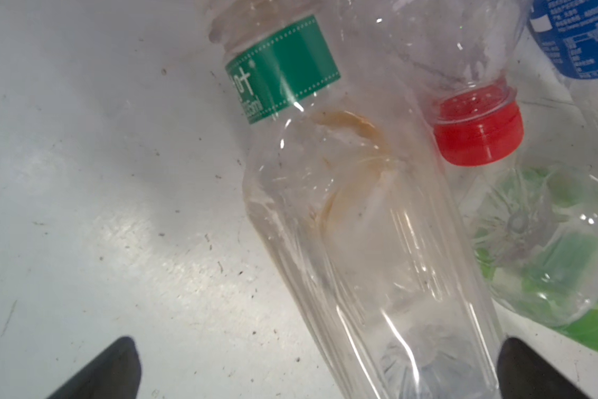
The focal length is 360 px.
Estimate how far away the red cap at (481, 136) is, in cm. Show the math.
Physical span ≈ 2.6 cm
Opposite edges: (467, 91), (490, 162)
Span in pixels = sqrt((490 - 467)^2 + (162 - 91)^2) = 75 px
Distance from the camera = focal length * physical span / span in pixels = 360 * 2.6 / 75 = 12.5 cm
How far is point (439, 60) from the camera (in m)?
0.13
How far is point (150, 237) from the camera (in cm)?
14.1
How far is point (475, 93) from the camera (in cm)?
12.9
